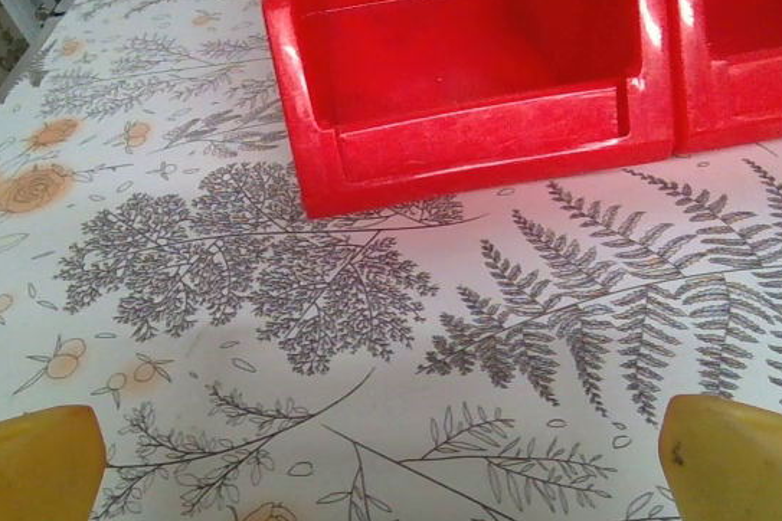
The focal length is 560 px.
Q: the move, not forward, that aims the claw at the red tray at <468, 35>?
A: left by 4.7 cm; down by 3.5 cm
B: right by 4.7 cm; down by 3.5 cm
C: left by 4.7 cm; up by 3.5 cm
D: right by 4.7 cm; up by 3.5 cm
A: D
